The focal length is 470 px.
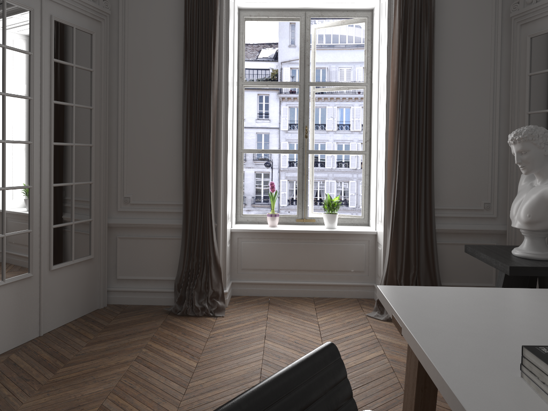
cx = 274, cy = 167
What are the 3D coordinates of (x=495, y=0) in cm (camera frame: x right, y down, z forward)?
(206, -155, 439)

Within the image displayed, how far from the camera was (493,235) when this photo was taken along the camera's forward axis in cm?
444

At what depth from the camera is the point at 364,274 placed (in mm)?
4824

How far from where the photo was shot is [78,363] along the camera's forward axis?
3212 mm

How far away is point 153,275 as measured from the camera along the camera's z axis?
4.51 m

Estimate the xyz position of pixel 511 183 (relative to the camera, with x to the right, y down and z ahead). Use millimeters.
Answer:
(2152, 147, 4280)

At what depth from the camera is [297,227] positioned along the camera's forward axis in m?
4.97

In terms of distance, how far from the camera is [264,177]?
26.2 ft

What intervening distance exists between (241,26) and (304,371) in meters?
4.48

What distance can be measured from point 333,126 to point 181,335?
196 inches

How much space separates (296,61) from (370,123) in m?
3.22

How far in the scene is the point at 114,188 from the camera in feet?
14.8

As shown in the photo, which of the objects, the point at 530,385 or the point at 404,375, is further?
the point at 404,375

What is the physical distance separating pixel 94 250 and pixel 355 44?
17.9 ft

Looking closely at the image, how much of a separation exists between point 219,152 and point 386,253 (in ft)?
5.93

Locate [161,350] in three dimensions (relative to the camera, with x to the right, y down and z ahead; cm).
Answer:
(-82, 134, 345)

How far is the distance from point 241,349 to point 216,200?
144 cm

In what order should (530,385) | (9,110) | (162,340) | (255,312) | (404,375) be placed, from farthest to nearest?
(255,312)
(162,340)
(9,110)
(404,375)
(530,385)

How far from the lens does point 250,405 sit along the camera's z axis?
97cm

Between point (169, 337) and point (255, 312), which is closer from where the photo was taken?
point (169, 337)

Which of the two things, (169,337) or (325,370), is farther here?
(169,337)

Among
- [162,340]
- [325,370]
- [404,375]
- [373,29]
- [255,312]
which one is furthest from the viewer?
[373,29]

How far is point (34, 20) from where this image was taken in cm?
356
